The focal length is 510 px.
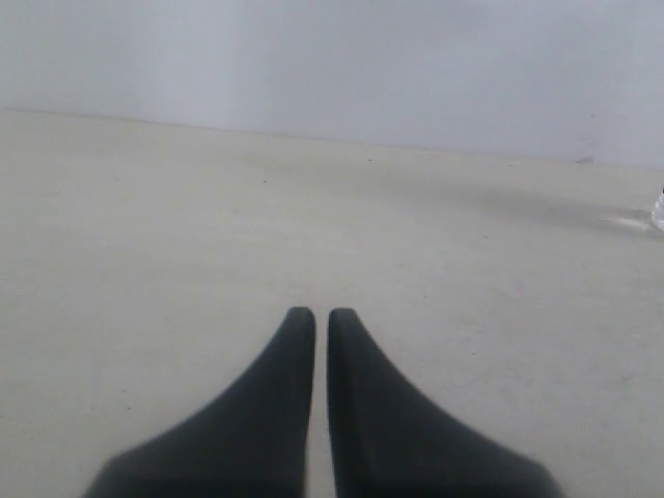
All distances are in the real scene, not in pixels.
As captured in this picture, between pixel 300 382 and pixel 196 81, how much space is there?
616 mm

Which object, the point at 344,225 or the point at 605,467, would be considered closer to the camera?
the point at 605,467

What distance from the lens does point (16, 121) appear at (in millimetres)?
638

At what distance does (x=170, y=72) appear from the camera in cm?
63.1

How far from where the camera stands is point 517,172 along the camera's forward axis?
67.1 centimetres

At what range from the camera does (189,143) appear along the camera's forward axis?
638 mm

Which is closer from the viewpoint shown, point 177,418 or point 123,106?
point 177,418

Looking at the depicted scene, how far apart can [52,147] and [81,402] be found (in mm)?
378

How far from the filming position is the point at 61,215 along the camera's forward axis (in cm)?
47.8

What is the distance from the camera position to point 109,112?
0.662 m

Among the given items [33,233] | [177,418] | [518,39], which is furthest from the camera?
[518,39]

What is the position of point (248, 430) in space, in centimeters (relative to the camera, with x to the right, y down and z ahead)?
(-1.0, 2.5, 6.4)

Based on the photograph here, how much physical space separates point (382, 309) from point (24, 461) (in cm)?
25.4

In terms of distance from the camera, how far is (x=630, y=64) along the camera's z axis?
0.635 metres

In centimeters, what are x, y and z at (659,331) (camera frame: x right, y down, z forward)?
(27.3, 8.7, 42.8)

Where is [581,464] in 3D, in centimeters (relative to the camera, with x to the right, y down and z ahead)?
(15.2, 14.4, 31.3)

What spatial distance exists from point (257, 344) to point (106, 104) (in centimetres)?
44.2

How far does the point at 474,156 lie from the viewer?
70.3 cm

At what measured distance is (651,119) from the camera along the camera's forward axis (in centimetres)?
67.9

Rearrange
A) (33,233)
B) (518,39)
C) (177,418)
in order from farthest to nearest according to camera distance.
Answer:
1. (518,39)
2. (33,233)
3. (177,418)

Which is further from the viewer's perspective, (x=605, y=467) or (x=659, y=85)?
(x=659, y=85)

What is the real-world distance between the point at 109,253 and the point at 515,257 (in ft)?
1.223

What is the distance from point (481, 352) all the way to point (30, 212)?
0.415m
